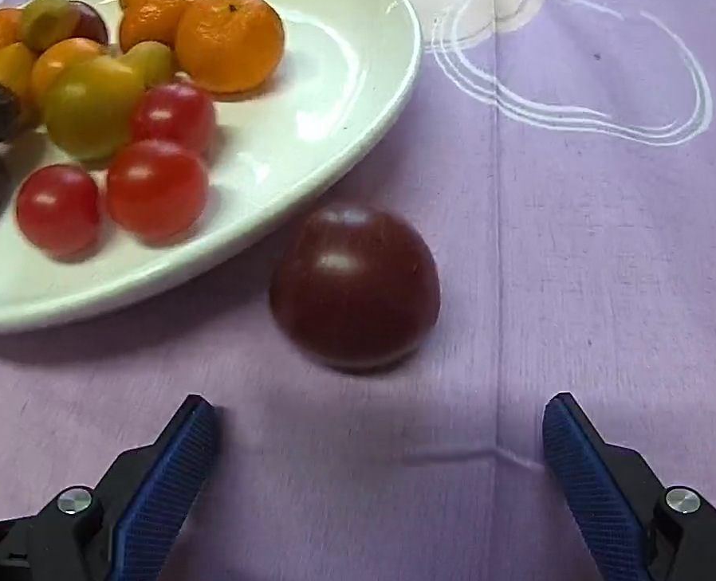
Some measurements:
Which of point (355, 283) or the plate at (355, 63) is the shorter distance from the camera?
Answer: Point (355, 283).
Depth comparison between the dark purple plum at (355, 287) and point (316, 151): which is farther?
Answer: Point (316, 151).
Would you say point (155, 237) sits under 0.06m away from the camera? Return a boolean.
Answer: False
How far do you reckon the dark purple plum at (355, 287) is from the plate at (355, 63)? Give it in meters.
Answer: 0.120m.
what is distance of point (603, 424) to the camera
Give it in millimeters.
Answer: 116mm.
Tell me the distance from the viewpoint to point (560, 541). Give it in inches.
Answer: 4.0in.
